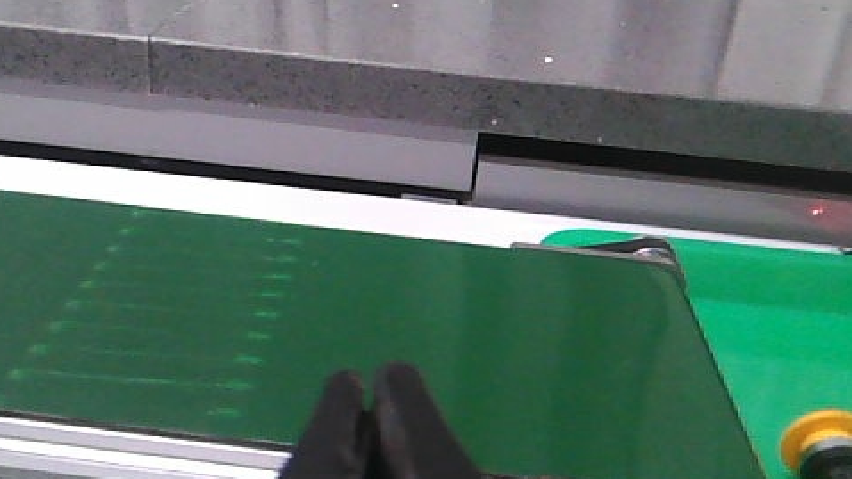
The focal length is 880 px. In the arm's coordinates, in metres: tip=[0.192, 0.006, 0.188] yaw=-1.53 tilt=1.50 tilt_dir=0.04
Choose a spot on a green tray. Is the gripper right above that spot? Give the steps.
Green tray: at (810, 332)
Spot straight below the gripper: below the image
Offset right in the image ≈ 0.237 m
Offset up in the image ≈ 0.317 m
Image right, in the arm's axes = (cos(yaw), sin(yaw)) = (cos(-1.53), sin(-1.53)) = (0.041, -0.999)
Image up, in the arm's axes = (-sin(yaw), cos(yaw)) = (0.999, 0.041)
Move = offset right × image right + offset up × image up = 0.237 × (0.041, -0.999) + 0.317 × (0.999, 0.041) = (0.326, -0.224) m
Target = tip + move = (0.192, 0.006) + (0.326, -0.224) = (0.518, -0.218) m
Length of the move = √(0.326² + (-0.224)²) = 0.396 m
Lined up (within 0.02 m)? 0.396 ≥ 0.02, so no
